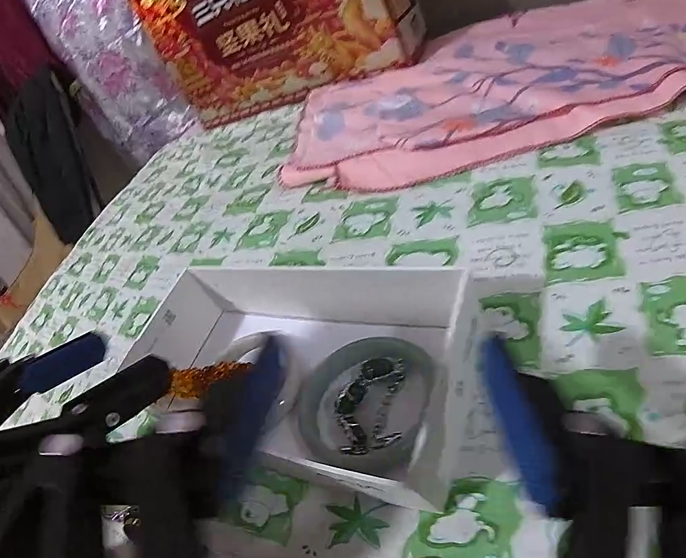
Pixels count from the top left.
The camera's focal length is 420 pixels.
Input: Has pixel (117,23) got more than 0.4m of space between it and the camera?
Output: Yes
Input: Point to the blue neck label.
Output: Not in the image
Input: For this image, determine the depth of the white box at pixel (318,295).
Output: 0.228m
